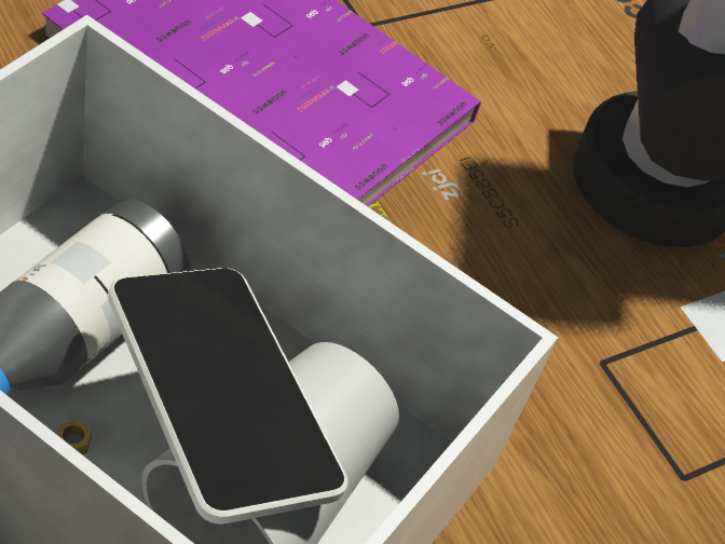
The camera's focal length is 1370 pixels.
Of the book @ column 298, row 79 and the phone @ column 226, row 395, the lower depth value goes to the phone.
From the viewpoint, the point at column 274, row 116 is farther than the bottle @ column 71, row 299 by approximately 6.3 inches.
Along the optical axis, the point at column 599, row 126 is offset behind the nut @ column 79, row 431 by 6.8 inches.
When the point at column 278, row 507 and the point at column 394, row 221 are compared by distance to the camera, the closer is the point at column 278, row 507.
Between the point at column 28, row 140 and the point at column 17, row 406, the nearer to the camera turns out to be the point at column 17, row 406.
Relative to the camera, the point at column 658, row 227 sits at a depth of 33.3 inches.
